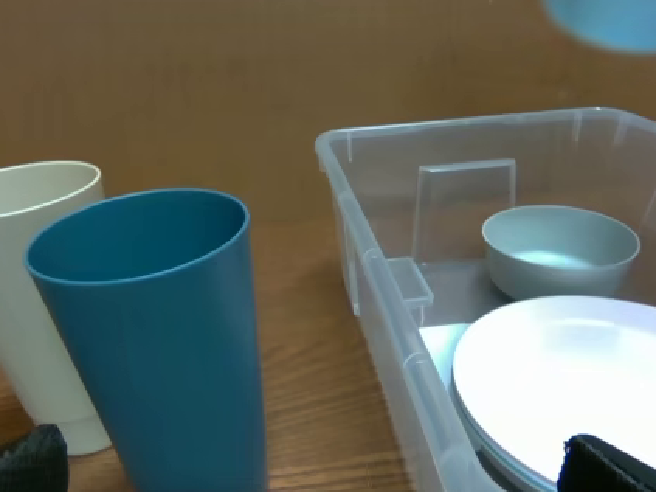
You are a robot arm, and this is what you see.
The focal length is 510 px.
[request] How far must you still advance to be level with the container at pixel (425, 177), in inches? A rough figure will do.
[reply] 15in
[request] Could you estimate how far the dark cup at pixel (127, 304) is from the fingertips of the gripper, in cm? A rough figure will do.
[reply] 10cm
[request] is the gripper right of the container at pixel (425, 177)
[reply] no
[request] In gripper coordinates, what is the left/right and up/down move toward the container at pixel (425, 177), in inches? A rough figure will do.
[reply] right by 4in; down by 2in
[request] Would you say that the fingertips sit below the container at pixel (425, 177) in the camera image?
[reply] yes
